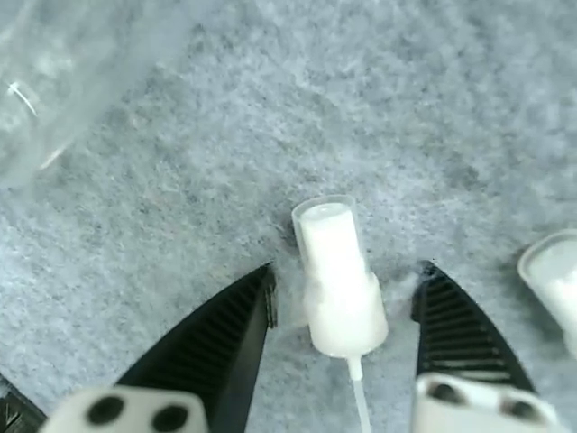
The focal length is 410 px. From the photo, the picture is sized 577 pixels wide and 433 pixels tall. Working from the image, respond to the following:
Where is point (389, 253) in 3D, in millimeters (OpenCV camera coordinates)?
(30, 11, 121)

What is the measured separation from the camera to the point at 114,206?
13.5 centimetres

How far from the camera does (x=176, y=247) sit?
138 mm

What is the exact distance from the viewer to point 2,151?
0.445 feet

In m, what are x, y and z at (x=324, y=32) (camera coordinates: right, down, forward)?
(0.008, -0.044, 0.097)

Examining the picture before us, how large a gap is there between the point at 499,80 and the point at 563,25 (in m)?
0.016

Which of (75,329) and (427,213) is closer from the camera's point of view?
(427,213)

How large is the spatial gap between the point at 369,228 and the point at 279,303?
4.1cm

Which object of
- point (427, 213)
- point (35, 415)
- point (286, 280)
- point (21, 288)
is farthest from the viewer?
point (35, 415)

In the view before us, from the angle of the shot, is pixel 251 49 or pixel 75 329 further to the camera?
pixel 75 329

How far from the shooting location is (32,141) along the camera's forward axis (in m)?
0.131

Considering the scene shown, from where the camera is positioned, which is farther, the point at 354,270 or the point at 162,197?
the point at 162,197

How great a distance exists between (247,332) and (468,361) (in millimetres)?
52

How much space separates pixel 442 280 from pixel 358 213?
0.099 ft

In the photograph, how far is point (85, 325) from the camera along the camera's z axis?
167 mm

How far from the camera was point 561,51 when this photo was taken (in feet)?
0.291

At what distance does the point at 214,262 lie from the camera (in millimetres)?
137

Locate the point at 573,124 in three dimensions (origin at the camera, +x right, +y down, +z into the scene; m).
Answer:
(0.066, -0.022, 0.095)

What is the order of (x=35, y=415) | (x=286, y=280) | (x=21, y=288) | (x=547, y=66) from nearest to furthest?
(x=547, y=66) < (x=286, y=280) < (x=21, y=288) < (x=35, y=415)

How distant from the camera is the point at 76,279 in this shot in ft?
0.510

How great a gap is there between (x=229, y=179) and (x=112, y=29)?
0.050m

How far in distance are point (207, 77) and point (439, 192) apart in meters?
0.069

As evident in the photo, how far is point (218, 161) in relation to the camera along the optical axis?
119 millimetres
